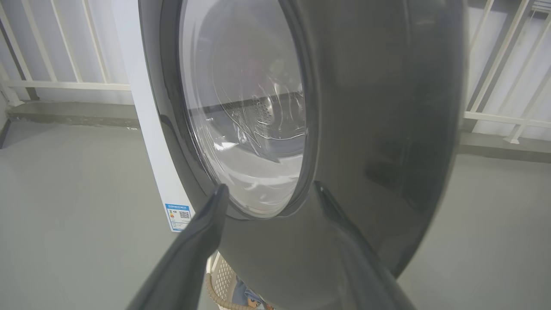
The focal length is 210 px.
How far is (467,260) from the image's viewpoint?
25.79 inches

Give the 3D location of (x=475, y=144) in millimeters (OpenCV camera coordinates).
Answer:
(1283, -138, 1309)

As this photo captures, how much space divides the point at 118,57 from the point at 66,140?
0.578 metres

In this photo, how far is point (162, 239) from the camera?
0.653 meters

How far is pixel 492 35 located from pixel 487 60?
0.141 meters

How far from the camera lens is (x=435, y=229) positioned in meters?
0.763

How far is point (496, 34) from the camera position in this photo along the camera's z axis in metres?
1.138

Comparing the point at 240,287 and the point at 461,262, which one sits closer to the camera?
the point at 240,287

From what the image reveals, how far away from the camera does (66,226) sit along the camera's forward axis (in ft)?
2.192

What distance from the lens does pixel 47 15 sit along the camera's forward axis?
3.721 ft

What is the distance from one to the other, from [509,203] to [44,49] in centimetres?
273.3

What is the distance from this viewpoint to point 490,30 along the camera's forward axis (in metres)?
1.131

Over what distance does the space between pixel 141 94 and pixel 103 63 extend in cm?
125.4

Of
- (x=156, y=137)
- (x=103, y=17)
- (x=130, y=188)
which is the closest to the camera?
(x=156, y=137)

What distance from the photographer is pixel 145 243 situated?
638mm

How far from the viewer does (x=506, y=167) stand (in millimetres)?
1214

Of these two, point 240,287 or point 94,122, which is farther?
point 94,122

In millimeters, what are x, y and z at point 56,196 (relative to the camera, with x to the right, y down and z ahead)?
(-857, 116, 785)

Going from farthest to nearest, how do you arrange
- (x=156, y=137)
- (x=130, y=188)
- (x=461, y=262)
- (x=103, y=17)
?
(x=103, y=17) > (x=130, y=188) > (x=461, y=262) > (x=156, y=137)

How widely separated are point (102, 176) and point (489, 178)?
1.937m

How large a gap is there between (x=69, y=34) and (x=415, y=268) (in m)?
2.077

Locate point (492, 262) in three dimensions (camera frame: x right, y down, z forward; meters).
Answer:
(0.706, 0.314, 0.650)

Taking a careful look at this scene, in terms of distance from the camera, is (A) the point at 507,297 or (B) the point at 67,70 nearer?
(A) the point at 507,297
